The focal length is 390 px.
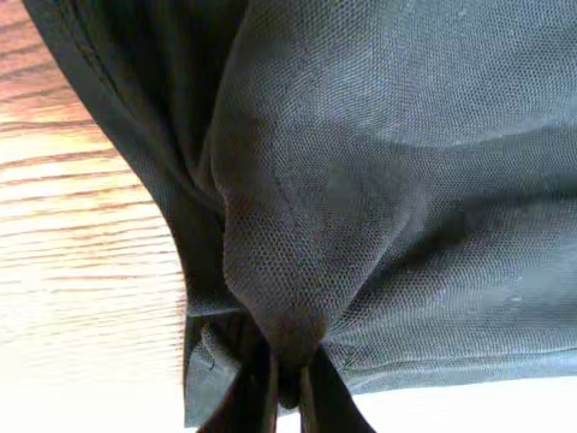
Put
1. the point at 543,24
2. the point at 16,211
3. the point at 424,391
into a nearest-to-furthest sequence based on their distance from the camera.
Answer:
the point at 543,24 → the point at 16,211 → the point at 424,391

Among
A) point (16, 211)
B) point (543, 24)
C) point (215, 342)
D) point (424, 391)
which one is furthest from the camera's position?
point (424, 391)

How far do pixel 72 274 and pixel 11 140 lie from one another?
4.8 centimetres

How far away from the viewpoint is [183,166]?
0.111m

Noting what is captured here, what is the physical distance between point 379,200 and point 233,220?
0.146 ft

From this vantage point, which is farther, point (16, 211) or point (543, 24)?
point (16, 211)

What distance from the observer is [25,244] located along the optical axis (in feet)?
0.410

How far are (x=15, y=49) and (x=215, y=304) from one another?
9.3 centimetres

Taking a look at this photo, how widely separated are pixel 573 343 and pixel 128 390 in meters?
0.194

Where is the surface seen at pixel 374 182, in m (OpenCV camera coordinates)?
(0.025, -0.010, 0.115)

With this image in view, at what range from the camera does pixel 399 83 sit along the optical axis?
0.330 feet

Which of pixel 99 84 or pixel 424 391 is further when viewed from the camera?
pixel 424 391

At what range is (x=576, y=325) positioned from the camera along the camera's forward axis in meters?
0.161

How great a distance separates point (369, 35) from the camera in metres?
0.090

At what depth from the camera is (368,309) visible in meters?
0.139

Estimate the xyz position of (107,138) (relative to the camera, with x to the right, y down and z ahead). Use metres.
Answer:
(-0.051, -0.022, 0.109)

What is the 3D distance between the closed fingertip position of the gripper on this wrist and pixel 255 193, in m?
0.042

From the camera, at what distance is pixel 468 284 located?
0.453ft

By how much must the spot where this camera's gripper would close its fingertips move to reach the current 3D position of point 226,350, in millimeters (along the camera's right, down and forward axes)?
(-23, 16, 52)

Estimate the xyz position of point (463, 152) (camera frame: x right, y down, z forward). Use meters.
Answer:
(0.054, -0.020, 0.121)

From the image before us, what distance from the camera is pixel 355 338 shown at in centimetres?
15.4

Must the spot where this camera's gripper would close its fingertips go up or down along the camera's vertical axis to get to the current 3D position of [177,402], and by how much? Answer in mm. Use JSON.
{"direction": "down", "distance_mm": 49}

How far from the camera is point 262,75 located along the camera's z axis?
0.091 metres

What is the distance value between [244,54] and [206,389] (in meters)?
0.137

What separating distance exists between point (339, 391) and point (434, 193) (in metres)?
0.082

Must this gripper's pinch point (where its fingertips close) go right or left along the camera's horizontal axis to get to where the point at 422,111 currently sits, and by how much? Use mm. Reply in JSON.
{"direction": "right", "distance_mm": 37}
